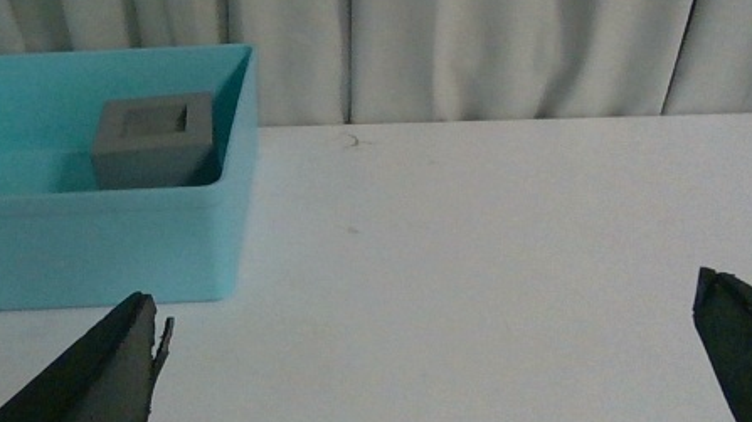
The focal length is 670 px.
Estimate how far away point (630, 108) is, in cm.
68.2
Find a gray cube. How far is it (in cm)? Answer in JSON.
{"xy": [152, 140], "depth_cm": 50.2}
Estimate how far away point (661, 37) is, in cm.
62.7
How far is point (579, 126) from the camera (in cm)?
67.4
